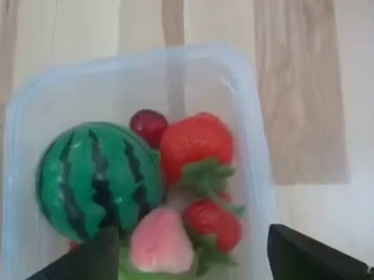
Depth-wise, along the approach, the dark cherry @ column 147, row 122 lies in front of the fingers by 8.7 cm.
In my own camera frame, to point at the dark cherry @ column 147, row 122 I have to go up.
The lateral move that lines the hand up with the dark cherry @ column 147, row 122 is 1.9 cm to the left.
